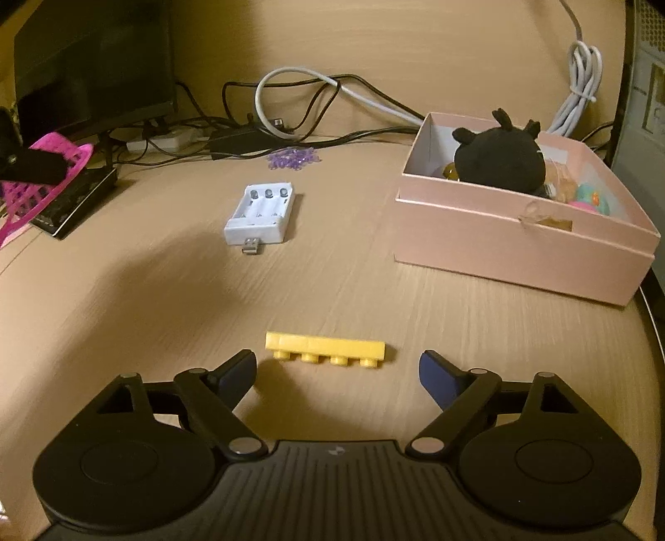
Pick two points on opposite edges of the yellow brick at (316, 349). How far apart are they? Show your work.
Actual size ≈ 6.4 cm
Opposite edges: (265, 345), (385, 356)
Apparent size = √((385 − 265)² + (356 − 345)²) = 121 px
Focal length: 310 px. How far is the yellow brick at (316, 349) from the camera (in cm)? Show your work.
Distance from the camera = focal length × actual size / apparent size = 310 × 6.4 / 121 = 16.4 cm
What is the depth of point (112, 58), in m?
0.282
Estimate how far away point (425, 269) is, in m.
0.211
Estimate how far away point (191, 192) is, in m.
0.328
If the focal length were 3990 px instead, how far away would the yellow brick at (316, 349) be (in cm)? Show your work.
Distance from the camera = focal length × actual size / apparent size = 3990 × 6.4 / 121 = 211.0 cm
